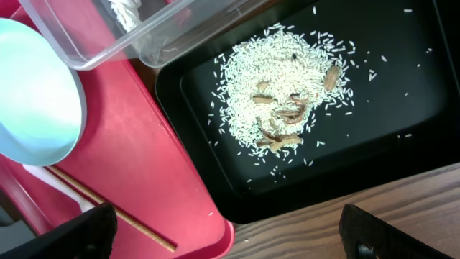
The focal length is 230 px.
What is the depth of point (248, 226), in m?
0.298
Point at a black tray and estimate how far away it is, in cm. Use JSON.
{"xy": [364, 159], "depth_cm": 24.7}
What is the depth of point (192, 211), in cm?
30.8
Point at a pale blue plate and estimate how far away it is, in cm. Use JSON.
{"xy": [42, 94], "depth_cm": 30.0}
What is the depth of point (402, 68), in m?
0.217
